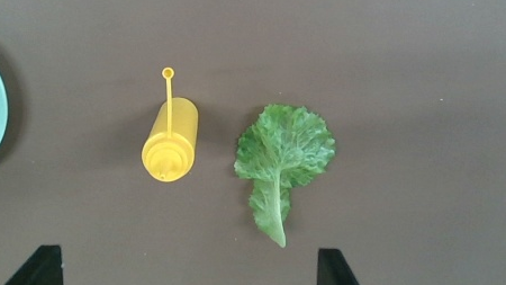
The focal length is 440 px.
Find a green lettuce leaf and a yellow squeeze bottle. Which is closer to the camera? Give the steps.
Green lettuce leaf: pixel (286, 148), depth ≈ 52.7 cm
Yellow squeeze bottle: pixel (169, 149), depth ≈ 38.3 cm
Depths: 38.3 < 52.7
Closer to the camera: yellow squeeze bottle
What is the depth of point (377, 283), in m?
0.59
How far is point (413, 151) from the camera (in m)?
0.55
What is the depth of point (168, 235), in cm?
56.9
